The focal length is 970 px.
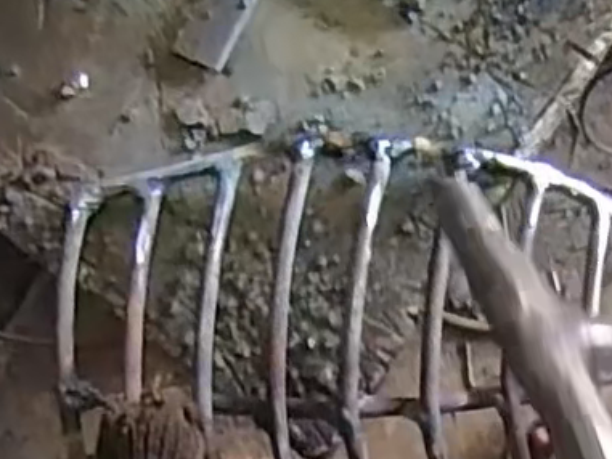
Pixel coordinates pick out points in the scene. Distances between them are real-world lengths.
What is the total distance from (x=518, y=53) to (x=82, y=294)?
0.484 feet

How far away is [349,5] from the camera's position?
0.298 meters

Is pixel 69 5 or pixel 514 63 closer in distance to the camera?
pixel 514 63

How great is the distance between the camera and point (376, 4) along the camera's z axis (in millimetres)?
296

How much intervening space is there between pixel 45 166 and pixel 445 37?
0.422ft

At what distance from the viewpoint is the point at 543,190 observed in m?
0.275

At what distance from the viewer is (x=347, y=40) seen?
0.975ft

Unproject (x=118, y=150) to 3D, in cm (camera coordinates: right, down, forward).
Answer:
(-5.7, -2.5, 30.7)

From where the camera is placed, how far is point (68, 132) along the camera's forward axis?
31.1 cm

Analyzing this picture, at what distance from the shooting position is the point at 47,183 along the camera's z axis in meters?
0.308

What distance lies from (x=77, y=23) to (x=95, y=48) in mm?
11

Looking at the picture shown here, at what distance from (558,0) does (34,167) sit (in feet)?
0.549

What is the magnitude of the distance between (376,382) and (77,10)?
0.495 feet

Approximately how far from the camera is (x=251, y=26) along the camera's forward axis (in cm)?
30.3

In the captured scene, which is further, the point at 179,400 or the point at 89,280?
the point at 89,280

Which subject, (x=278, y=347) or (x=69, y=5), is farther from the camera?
(x=69, y=5)

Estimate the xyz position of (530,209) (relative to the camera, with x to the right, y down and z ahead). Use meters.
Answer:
(0.064, -0.006, 0.274)

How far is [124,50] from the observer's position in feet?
1.022

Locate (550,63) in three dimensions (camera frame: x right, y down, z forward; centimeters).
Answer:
(7.2, -4.9, 28.2)

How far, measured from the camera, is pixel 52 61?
12.45 inches
